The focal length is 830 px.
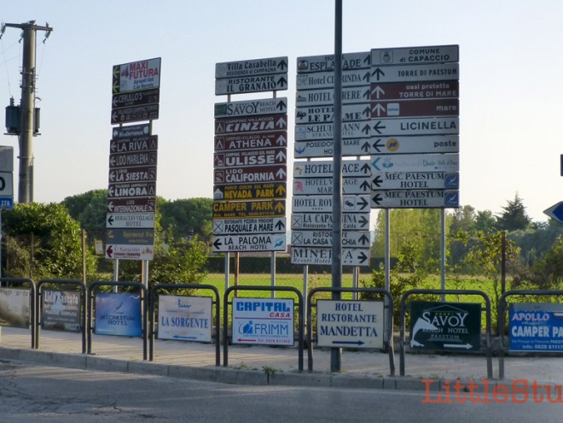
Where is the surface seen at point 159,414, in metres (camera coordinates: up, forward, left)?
(-2.12, 8.65, 1.28)

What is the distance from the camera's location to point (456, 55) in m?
13.7

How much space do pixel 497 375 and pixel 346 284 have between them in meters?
23.9

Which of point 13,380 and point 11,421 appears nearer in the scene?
point 11,421

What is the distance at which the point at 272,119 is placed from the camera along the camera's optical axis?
1480 cm

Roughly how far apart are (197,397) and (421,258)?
630 cm

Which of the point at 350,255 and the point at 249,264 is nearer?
the point at 350,255

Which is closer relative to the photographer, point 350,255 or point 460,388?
point 460,388

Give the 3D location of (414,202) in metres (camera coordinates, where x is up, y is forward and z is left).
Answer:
(0.14, 13.80, -2.22)

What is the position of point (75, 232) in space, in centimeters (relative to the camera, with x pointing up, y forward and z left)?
(-48, 1944, 486)

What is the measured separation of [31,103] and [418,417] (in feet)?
62.8

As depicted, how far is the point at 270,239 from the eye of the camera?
1462cm

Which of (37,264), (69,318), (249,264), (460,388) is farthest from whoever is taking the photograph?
(249,264)

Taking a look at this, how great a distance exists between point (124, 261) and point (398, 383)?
10821mm

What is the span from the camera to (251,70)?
1500cm

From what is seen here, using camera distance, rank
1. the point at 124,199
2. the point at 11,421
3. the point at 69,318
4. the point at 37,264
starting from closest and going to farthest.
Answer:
the point at 11,421
the point at 69,318
the point at 124,199
the point at 37,264

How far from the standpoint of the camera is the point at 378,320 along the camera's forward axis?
10919 millimetres

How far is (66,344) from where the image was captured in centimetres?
1381

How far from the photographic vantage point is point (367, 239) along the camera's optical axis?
14304mm

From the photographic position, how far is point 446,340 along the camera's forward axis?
10677 mm

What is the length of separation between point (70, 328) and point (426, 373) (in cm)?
555

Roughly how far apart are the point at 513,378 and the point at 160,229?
1025 centimetres

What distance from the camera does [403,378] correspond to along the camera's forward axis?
1046 cm
